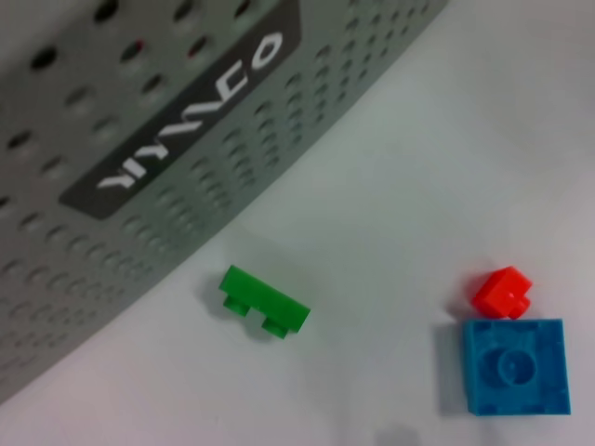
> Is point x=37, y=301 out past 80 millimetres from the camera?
Yes.
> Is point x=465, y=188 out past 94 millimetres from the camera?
Yes.
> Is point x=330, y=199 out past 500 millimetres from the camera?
No.
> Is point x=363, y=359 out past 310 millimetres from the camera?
No.
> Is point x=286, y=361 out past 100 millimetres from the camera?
Yes.
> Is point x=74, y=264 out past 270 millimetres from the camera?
No.
